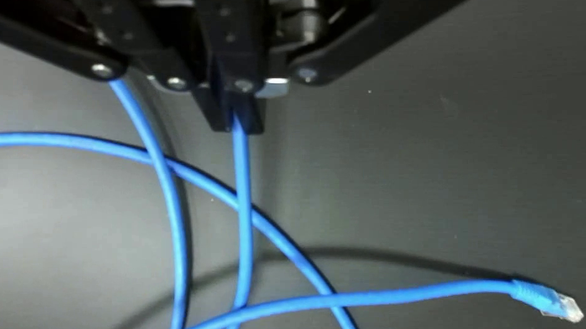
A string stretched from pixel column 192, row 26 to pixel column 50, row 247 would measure 151 millimetres.
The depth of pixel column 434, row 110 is 234 millimetres.
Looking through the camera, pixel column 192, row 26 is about 128 millimetres away.
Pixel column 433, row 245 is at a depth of 241 millimetres.
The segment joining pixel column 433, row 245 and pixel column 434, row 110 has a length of 73 millimetres.
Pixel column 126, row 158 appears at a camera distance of 220 millimetres.
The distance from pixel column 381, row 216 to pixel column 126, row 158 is 130 millimetres.
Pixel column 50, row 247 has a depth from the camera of 223 millimetres.
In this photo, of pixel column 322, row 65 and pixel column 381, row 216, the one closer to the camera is pixel column 322, row 65.
